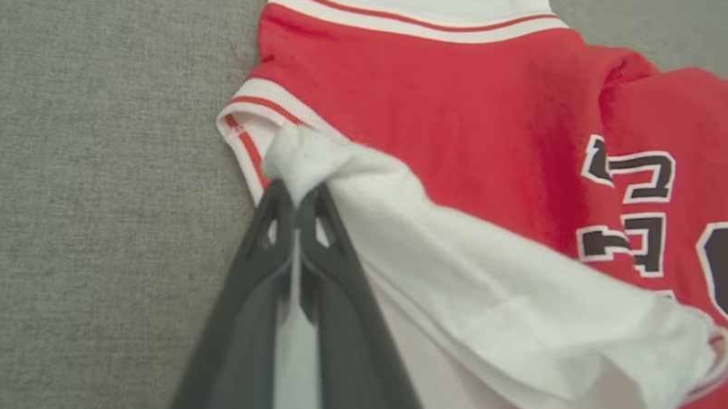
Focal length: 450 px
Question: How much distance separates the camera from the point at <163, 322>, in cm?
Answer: 12.8 centimeters

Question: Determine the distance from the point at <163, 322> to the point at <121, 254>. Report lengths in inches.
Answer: 1.0 inches

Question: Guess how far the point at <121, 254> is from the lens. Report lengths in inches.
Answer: 5.2 inches

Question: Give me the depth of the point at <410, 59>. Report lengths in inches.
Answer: 8.0 inches

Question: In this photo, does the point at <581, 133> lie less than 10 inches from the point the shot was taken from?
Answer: yes

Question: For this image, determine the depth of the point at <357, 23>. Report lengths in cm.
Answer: 20.2 centimeters

